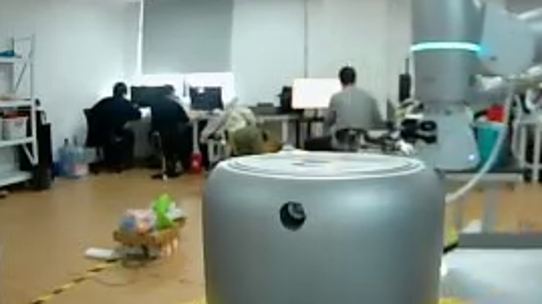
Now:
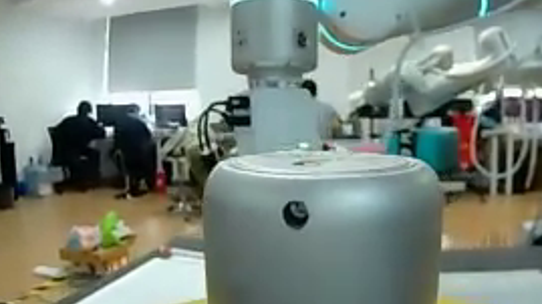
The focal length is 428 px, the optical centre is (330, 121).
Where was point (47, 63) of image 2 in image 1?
[84, 46]
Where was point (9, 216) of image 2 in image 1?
[44, 197]
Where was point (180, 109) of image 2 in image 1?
[216, 92]
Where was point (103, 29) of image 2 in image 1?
[137, 11]
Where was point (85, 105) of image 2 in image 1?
[121, 87]
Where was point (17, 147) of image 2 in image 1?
[52, 129]
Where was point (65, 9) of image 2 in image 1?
out of view
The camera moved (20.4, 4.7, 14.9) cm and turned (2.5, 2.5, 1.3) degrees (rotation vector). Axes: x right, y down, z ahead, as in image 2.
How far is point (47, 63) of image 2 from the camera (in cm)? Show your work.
Match in image 1: (84, 46)
Lens distortion: too large to triangulate
Depth by eye ~ 458.0 cm
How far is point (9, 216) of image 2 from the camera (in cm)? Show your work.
Match in image 1: (44, 197)
Lens distortion: too large to triangulate
Depth by eye ~ 327.3 cm
